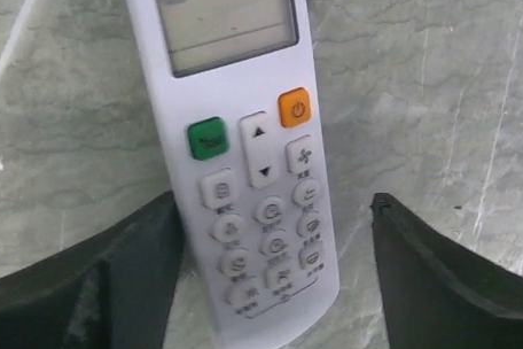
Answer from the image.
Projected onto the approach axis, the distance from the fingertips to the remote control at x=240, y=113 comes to 0.005 m.
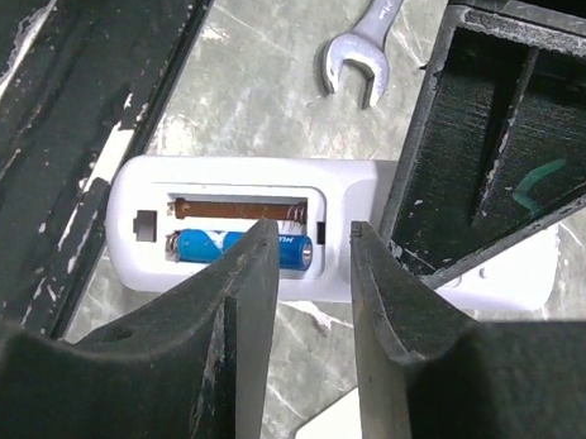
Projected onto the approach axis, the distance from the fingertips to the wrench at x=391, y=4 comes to 0.246 m.
